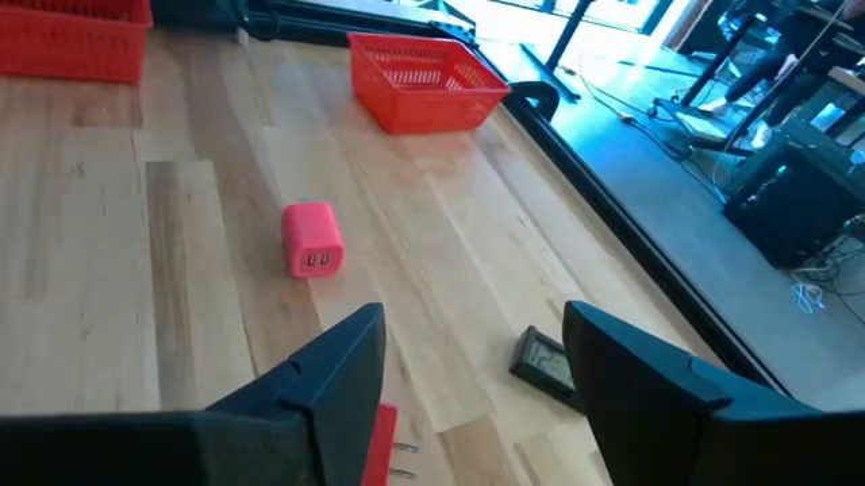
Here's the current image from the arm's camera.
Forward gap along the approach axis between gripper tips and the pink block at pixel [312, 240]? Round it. about 0.16 m
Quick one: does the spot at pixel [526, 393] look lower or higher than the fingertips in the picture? lower
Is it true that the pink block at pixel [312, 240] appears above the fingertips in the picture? yes
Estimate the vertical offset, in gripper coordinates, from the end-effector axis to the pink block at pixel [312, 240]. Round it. down 0.04 m
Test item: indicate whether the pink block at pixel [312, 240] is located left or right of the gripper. left
